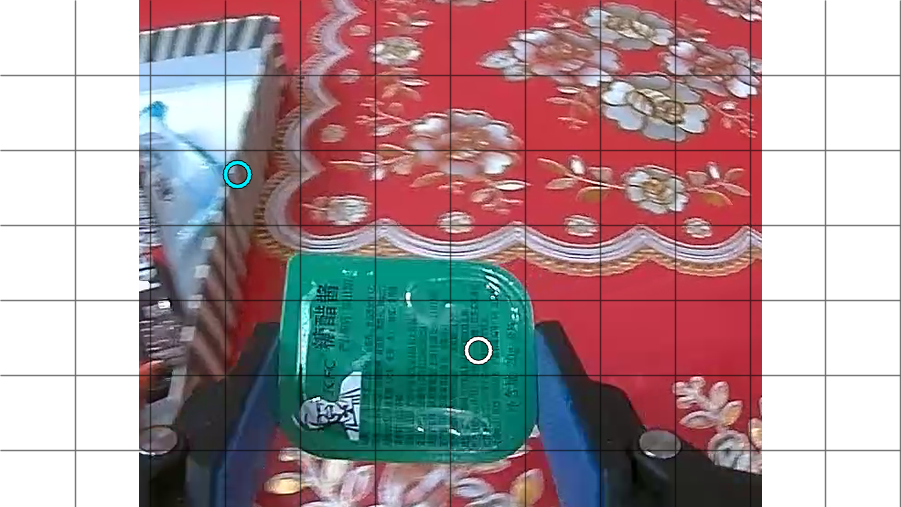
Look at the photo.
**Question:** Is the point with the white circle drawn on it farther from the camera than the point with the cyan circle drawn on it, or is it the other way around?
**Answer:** point with the cyan circle drawn on it

